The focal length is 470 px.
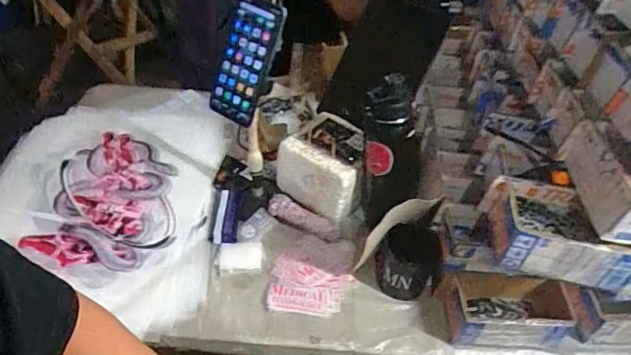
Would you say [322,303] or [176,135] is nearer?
[322,303]

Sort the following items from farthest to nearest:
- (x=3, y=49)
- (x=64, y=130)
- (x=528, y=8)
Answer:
(x=3, y=49)
(x=64, y=130)
(x=528, y=8)

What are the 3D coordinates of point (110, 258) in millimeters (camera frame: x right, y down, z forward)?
(-331, 130, 758)

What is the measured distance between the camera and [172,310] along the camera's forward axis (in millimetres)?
705

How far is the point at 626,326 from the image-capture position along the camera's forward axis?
669 millimetres

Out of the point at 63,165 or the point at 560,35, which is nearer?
the point at 560,35

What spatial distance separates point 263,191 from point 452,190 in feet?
1.12

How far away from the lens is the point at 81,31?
214.4 centimetres

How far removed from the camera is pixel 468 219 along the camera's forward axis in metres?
0.69

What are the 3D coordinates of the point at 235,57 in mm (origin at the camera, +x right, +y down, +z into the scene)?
(-110, -166, 648)

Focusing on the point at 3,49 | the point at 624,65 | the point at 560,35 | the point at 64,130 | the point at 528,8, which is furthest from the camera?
the point at 3,49

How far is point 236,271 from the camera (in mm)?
764

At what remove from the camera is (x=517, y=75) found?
0.79 m

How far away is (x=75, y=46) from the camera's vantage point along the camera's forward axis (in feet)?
7.05

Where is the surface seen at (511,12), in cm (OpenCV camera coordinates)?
(35.1, -29.4, 83.8)

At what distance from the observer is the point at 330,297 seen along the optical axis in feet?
2.42

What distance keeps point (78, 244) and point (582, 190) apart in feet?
2.44

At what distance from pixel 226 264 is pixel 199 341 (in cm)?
13.2

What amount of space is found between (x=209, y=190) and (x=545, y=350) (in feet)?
2.07

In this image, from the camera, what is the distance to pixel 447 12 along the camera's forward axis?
160.5 centimetres

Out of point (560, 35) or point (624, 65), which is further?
point (560, 35)

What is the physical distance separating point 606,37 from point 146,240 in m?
0.73

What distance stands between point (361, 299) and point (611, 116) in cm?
42.6
